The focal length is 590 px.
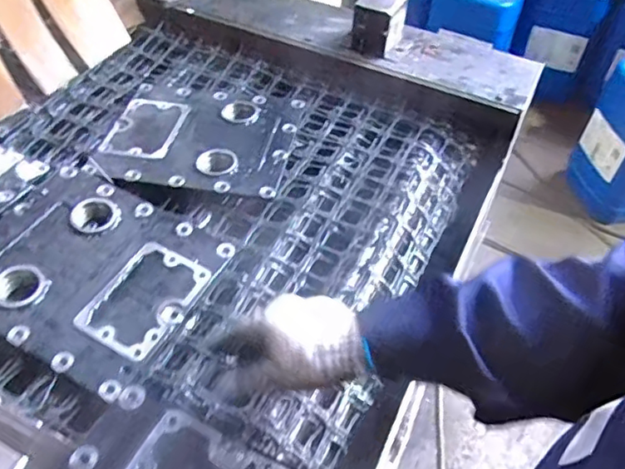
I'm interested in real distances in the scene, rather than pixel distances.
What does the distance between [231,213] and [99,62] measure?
0.367 metres

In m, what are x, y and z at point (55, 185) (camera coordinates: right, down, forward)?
(-0.311, -0.060, 0.712)

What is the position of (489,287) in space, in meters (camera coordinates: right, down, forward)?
(0.119, 0.036, 0.395)

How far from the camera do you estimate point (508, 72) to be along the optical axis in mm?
841

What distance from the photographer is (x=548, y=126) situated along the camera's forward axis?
1.952 meters

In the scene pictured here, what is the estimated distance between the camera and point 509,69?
0.850 meters

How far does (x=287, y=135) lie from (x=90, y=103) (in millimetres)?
299

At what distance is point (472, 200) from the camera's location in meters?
0.850

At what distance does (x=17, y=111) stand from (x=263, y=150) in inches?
13.73

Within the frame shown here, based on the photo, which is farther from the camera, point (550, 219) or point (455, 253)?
point (550, 219)

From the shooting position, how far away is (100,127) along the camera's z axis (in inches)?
32.48

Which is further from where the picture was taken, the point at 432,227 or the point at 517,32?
the point at 517,32

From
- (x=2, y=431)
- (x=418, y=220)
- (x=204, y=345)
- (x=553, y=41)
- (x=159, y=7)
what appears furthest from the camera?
(x=553, y=41)

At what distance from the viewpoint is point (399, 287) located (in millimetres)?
706

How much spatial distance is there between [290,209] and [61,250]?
26.7cm

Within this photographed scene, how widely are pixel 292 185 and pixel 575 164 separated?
1.318 meters

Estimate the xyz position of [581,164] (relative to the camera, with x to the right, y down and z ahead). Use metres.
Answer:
(0.787, -0.205, 1.718)

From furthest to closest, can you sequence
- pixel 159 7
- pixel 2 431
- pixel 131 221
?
1. pixel 159 7
2. pixel 131 221
3. pixel 2 431

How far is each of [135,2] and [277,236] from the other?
1.682 feet

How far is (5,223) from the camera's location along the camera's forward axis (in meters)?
0.667

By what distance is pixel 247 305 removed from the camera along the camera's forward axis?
0.635 m

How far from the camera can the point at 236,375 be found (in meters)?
0.588
